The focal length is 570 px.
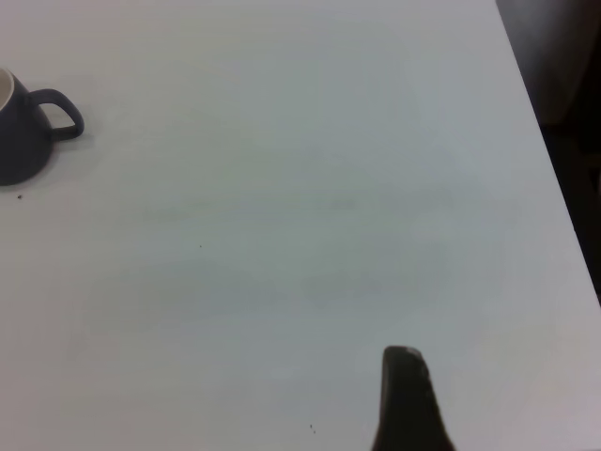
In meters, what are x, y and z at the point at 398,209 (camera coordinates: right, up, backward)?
(0.098, 0.019, -0.542)

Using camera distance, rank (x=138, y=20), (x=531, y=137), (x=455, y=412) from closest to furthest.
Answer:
(x=455, y=412) → (x=531, y=137) → (x=138, y=20)

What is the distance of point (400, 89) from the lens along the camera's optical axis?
2.014 feet

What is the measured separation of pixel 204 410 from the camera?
1.497ft

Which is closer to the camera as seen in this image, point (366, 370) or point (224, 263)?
point (366, 370)

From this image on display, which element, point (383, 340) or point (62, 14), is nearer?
point (383, 340)

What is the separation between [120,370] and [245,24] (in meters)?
0.413

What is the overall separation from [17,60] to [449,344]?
0.551 meters

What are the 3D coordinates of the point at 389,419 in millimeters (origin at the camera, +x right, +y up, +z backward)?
(16, -32, -96)

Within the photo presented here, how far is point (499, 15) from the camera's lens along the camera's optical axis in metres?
0.665

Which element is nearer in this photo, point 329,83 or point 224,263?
point 224,263

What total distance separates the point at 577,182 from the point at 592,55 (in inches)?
14.03

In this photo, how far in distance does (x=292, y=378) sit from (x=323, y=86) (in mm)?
316

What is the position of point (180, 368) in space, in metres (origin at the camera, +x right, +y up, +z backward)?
(-0.094, -0.114, -0.473)

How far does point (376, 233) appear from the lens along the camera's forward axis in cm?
53.0

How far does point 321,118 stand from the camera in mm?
598

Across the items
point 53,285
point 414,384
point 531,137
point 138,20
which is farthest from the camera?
point 138,20

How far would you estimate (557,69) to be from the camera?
44.60 inches

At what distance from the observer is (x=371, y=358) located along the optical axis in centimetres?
47.3

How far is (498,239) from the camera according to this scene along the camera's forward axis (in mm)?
524

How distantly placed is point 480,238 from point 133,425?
0.338m

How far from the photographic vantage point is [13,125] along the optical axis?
503 mm

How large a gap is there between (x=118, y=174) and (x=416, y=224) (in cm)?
29.4
